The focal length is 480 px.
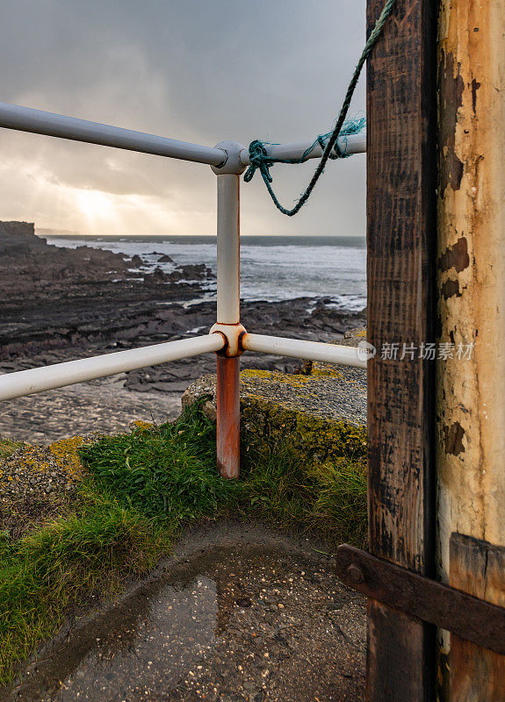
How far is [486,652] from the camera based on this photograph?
0.89m

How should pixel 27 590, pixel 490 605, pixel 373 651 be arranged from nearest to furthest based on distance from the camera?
pixel 490 605 < pixel 373 651 < pixel 27 590

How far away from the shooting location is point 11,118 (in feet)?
4.17

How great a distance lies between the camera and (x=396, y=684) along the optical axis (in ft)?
3.31

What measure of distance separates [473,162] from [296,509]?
1.38 m

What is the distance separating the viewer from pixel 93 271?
19797 millimetres

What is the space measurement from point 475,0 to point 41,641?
5.71 ft

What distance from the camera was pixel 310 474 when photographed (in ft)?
6.22

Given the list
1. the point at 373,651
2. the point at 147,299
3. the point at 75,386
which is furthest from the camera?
the point at 147,299

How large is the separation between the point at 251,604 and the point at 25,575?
67 cm

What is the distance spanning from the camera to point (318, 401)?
219 cm

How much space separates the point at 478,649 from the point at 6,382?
1.25 meters

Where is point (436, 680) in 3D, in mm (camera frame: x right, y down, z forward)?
(381, 682, 985)

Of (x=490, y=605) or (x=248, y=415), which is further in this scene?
(x=248, y=415)

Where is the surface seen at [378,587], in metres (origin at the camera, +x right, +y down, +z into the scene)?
(0.27, 0.50, 1.01)

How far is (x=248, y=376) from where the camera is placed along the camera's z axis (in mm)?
2496

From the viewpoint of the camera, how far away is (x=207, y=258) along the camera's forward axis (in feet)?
108

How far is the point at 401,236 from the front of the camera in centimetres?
94

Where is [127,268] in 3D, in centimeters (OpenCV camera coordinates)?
(-607, -404, 2317)

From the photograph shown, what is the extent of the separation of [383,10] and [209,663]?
61.0 inches

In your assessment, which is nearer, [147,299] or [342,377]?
[342,377]

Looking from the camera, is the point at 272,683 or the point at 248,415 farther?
the point at 248,415

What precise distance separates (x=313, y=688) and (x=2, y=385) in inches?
43.7
